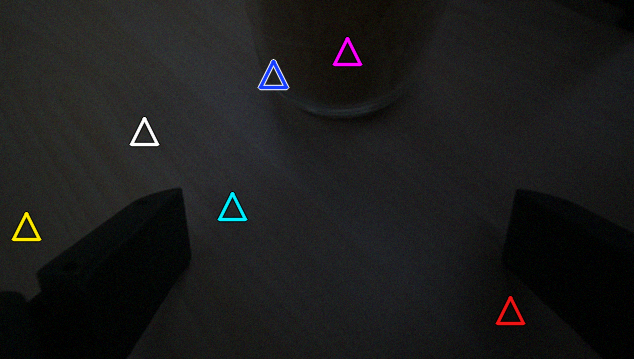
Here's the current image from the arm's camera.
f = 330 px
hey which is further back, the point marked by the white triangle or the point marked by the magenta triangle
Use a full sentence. When the point marked by the white triangle and the point marked by the magenta triangle are compared by camera distance, the farther is the point marked by the white triangle.
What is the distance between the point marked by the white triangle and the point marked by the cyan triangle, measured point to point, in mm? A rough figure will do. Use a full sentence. The distance from the point marked by the white triangle to the point marked by the cyan triangle is 35 mm.
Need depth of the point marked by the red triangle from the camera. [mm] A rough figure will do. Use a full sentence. The distance from the camera to the point marked by the red triangle is 69 mm.
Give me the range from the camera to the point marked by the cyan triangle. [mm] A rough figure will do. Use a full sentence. The distance from the camera to the point marked by the cyan triangle comes out to 79 mm.
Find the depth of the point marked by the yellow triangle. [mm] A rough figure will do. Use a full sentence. The depth of the point marked by the yellow triangle is 76 mm.
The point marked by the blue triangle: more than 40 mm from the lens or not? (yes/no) Yes.
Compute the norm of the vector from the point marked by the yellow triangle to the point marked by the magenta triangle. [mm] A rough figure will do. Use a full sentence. Measured in 3D, the distance from the point marked by the yellow triangle to the point marked by the magenta triangle is 84 mm.
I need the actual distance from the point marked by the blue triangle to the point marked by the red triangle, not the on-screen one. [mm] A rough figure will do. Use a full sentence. The point marked by the blue triangle and the point marked by the red triangle are 75 mm apart.
